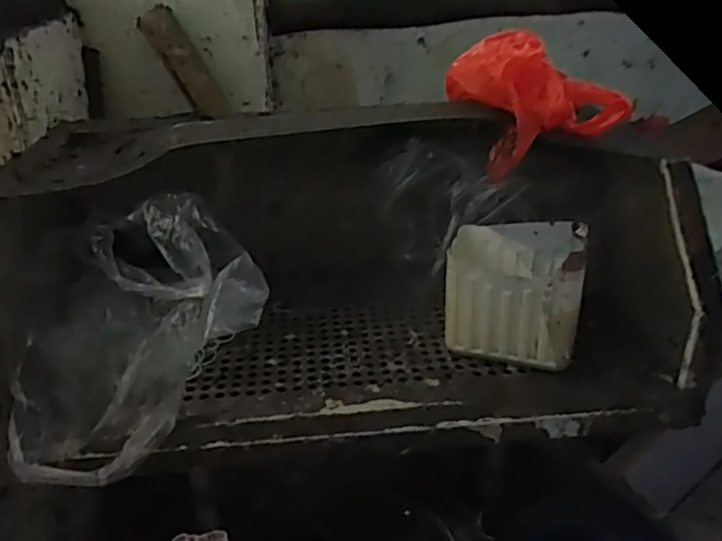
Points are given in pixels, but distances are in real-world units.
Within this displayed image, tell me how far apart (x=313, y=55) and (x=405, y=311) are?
4.677 feet

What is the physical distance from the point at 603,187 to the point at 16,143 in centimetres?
110.8

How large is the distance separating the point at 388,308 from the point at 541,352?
0.300 meters

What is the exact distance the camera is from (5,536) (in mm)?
1178

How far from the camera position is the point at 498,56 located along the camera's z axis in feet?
3.296

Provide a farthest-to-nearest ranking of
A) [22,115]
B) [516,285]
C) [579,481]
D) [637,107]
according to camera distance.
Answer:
[637,107], [22,115], [579,481], [516,285]

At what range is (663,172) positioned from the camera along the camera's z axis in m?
0.896

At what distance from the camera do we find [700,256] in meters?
0.848

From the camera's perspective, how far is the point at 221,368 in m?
1.026

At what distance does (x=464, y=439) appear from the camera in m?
1.278

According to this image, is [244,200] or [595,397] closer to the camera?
[595,397]

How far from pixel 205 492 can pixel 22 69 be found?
951mm

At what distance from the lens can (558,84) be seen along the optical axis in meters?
0.968

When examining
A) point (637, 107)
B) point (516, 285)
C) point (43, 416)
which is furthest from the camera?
point (637, 107)

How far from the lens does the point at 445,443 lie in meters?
1.303

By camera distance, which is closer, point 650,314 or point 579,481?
point 650,314

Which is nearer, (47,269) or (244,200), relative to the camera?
(47,269)

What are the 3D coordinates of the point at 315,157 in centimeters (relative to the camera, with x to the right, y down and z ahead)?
(-8.4, -20.7, 119.7)

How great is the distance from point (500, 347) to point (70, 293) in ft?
2.148

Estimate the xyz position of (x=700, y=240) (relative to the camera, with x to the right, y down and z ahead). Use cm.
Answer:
(44.3, -3.9, 85.0)

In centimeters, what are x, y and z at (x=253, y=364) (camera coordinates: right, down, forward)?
(-17.2, 15.0, 103.8)

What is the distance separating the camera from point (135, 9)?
5.670 ft

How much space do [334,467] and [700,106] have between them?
1716 millimetres
